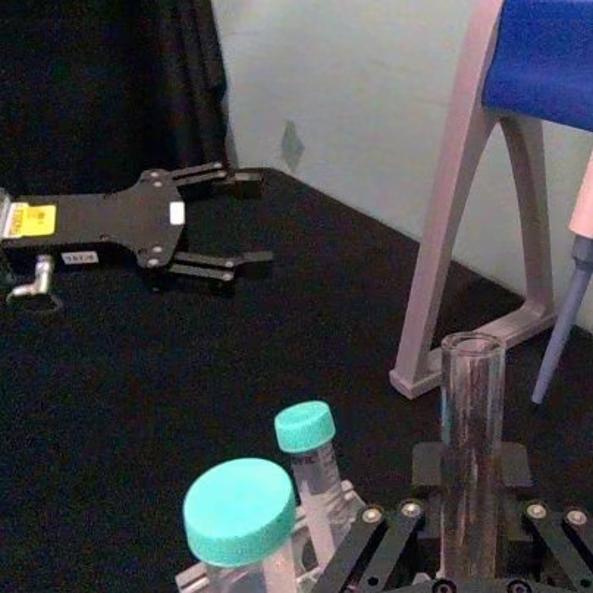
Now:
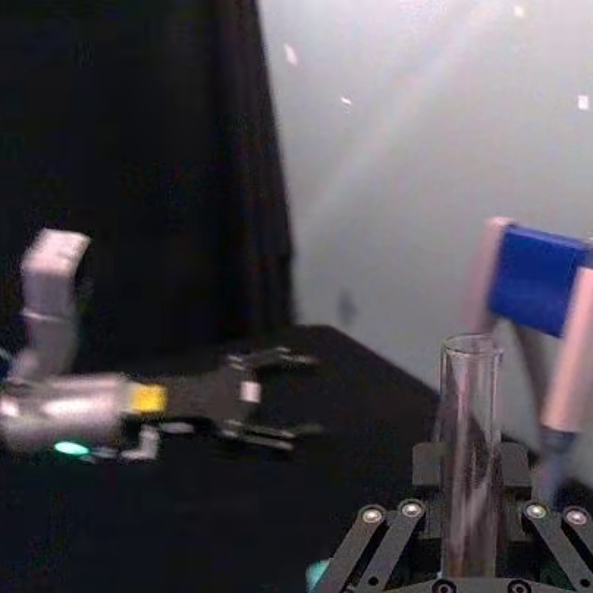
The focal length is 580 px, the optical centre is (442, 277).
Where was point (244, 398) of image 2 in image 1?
[167, 221]
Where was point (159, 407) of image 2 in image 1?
[53, 232]
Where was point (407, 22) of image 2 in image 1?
out of view
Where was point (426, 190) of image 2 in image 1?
out of view
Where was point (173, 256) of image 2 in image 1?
[75, 82]
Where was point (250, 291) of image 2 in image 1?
[175, 128]
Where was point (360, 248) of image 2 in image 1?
[305, 69]
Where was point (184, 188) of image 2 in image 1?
out of view
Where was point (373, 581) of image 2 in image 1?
on the gripper
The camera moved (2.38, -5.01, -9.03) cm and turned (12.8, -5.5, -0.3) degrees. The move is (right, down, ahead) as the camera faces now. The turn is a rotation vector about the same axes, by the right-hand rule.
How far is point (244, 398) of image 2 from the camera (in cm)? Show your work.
Same point in image 1: (167, 221)
Lens distortion: small
Corrected for the turn = (167, 221) rotated by (-12.8, 5.5, 0.3) degrees = (232, 350)
Disparity in y = 350 - 398 = -48 px
Pixels from centre = 350 - 277 = 73 px
Depth = (focal length * move down - pixels from centre * move ahead) / disparity = (580 * (-5.01) - 73 * (-9.03)) / (-48) = (-2905.8 - (-659.19)) / (-48) = -2246.61 / (-48) = 46.8 cm
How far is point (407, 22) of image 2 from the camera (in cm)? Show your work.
Same point in image 1: out of view, so can't triangulate
Depth by eye ~ 67.1 cm
